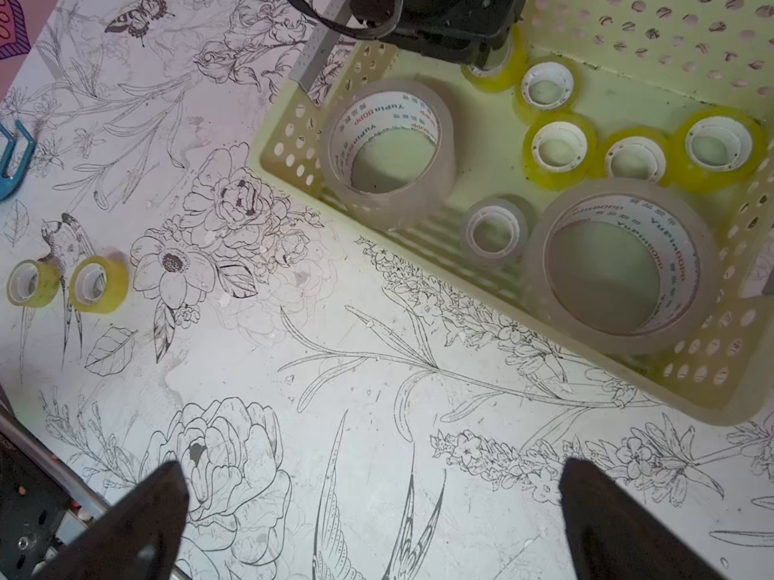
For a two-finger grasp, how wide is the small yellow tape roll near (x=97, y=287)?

Around 5.3 cm

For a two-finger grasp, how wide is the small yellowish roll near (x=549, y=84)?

Around 4.7 cm

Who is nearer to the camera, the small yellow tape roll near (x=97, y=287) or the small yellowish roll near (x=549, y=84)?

The small yellowish roll

